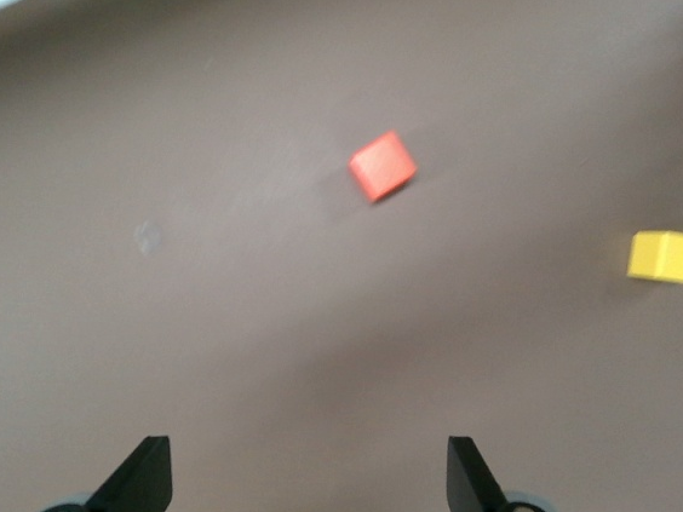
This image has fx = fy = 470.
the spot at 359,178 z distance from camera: 508 mm
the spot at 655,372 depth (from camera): 546 mm
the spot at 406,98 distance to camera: 520 mm
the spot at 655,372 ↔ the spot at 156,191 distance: 610 mm
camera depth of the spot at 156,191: 512 mm
